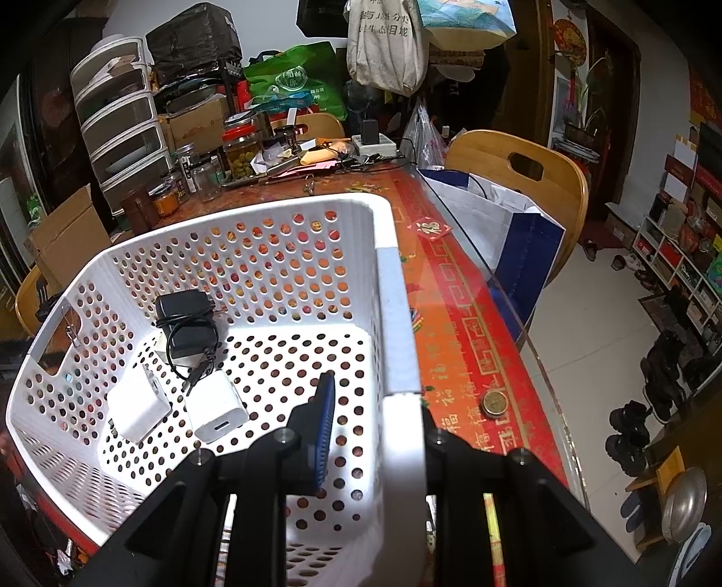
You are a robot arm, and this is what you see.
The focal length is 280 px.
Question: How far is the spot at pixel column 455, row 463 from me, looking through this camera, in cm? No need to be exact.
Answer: 7

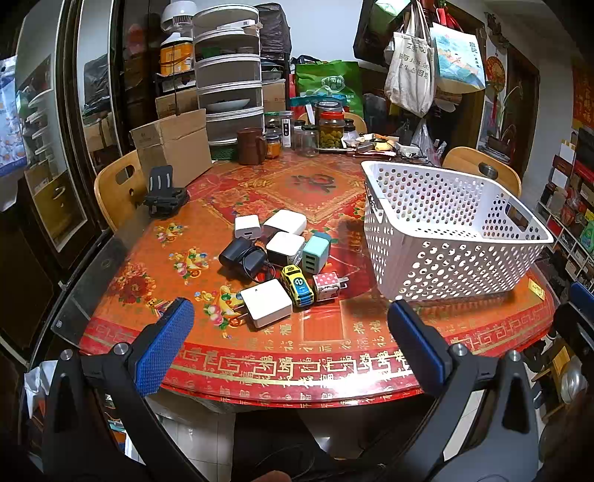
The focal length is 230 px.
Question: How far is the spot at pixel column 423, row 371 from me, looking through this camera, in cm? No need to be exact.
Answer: 6

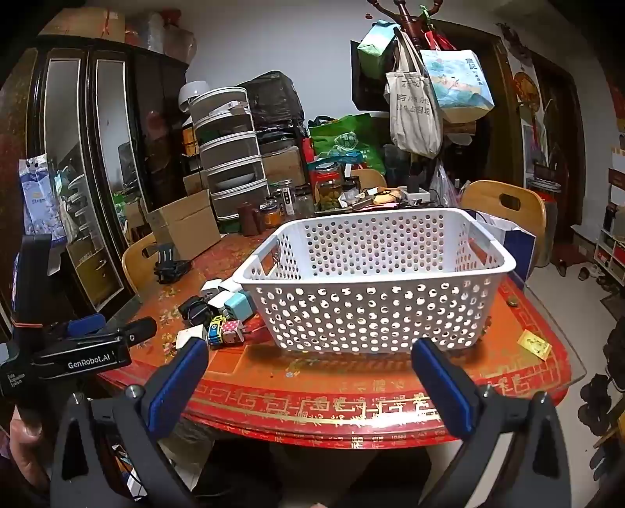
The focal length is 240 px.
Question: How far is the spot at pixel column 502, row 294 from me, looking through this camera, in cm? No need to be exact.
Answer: 31

